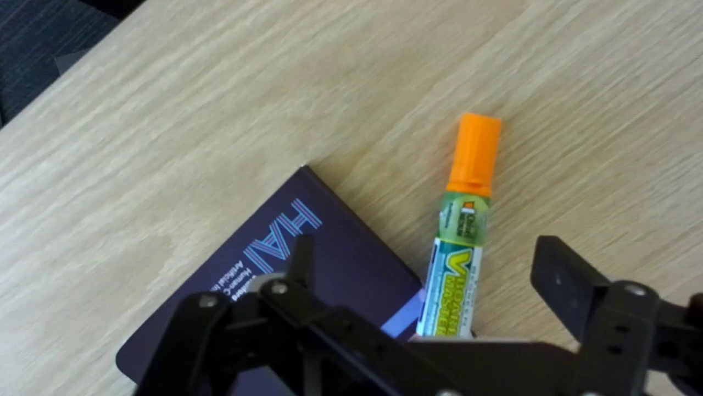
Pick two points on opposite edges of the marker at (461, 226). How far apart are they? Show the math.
True span ~ 1.9 cm
Edges: (439, 223), (485, 230)
Span in pixels = sqrt((485 - 439)**2 + (230 - 223)**2) = 47 px
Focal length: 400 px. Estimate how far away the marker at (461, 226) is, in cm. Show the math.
Depth = focal length * true span / span in pixels = 400 * 1.9 / 47 = 16.2 cm
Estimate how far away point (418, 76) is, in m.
0.181
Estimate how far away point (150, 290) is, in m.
0.202
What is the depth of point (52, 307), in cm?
20.4
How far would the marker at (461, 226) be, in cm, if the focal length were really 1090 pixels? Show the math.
Depth = focal length * true span / span in pixels = 1090 * 1.9 / 47 = 44.1 cm
